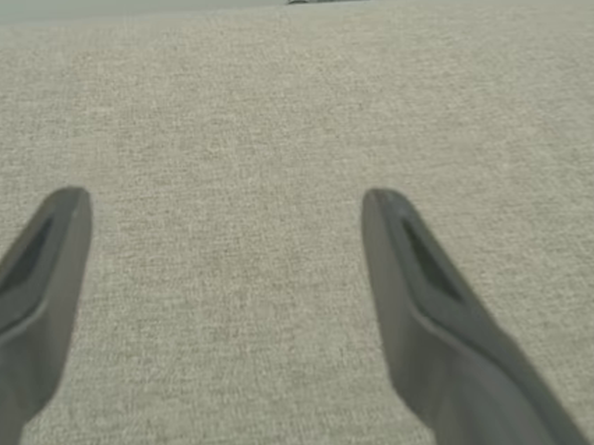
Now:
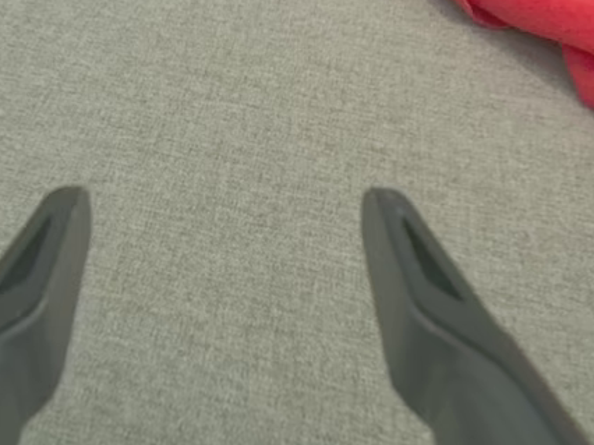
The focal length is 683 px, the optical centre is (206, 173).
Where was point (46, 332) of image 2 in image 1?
on the gripper
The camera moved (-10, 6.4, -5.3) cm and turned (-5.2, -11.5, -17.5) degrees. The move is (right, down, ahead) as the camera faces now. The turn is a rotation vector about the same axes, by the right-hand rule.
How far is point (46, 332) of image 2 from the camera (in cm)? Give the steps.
Match in image 1: it moves with the camera, so can't triangulate
Estimated depth: about 8.6 cm
